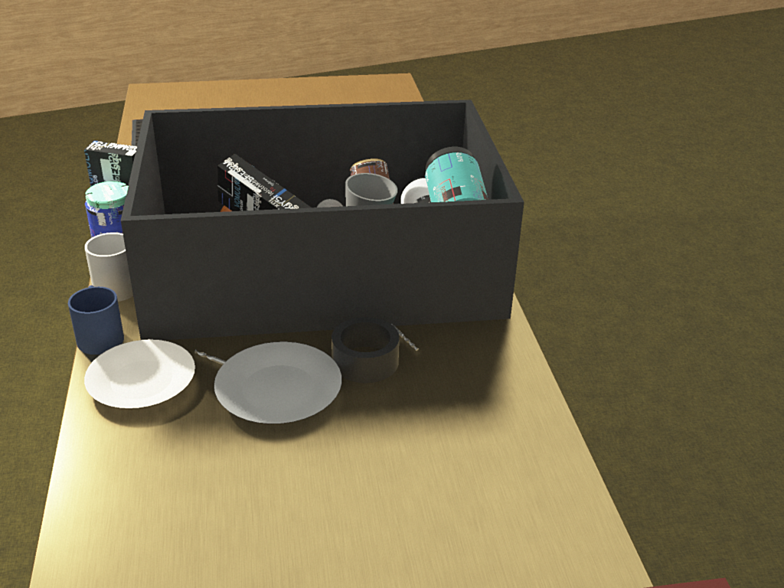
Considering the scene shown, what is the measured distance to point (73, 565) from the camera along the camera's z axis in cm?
109.5

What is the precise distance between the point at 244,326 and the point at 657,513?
1.363 metres

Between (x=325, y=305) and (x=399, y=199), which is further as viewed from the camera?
(x=399, y=199)

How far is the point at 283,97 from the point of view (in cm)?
228.1

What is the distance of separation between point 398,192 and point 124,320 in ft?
1.953

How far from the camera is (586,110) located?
14.663 ft

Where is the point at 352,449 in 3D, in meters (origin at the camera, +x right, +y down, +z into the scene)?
(-0.054, 0.214, 1.266)

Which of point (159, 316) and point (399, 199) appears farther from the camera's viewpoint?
point (399, 199)

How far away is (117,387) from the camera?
1.357m

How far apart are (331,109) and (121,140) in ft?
2.021

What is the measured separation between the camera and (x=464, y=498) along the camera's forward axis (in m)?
1.196

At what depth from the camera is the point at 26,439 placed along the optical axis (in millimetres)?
2515

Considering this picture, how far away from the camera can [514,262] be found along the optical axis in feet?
4.808

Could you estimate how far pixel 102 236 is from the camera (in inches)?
60.96

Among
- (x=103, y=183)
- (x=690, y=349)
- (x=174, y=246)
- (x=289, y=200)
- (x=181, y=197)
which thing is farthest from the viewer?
(x=690, y=349)

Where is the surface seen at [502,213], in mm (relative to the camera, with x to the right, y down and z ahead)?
(170, -124, 1410)

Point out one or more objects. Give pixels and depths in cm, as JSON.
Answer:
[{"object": "mug", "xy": [109, 265], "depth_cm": 150.3}]

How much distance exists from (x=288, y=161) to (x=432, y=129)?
280mm
